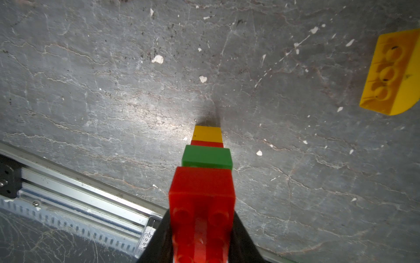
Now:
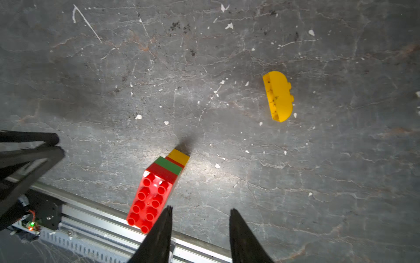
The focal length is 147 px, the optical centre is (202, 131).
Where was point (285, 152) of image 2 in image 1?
[351, 151]
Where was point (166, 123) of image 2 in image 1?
[202, 79]
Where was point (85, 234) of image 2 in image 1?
[59, 206]
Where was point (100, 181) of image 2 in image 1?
[84, 145]
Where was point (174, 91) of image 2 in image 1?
[229, 27]
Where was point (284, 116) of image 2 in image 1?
[402, 108]
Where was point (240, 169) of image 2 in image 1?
[287, 161]
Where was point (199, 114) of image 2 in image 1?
[258, 77]
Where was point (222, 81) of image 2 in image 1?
[314, 29]
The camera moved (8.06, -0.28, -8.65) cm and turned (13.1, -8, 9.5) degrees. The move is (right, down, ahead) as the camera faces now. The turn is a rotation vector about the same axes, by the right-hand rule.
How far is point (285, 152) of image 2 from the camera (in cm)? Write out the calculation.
Match in image 1: (351, 151)
Lens distortion: small
With the camera's turn undone = (351, 151) rotated by (-13.1, 8, -9.5) degrees = (413, 160)
Parallax in x = 413 - 285 = 128 px
Pixels from centre = 413 - 202 = 211 px
Depth = (focal length * move right - pixels from centre * move ahead) / parallax = (147 * 8.06 - 211 * (-8.65)) / 128 = (1184.82 - (-1825.15)) / 128 = 3009.97 / 128 = 23.5 cm
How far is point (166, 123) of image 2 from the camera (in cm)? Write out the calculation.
Match in image 1: (202, 79)
Lens distortion: small
With the camera's turn undone = (202, 79) rotated by (-13.1, 8, -9.5) degrees = (217, 113)
Parallax in x = 217 - 166 = 51 px
Pixels from centre = 217 - 202 = 15 px
Depth = (focal length * move right - pixels from centre * move ahead) / parallax = (147 * 8.06 - 15 * (-8.65)) / 51 = (1184.82 - (-129.75)) / 51 = 1314.57 / 51 = 25.8 cm
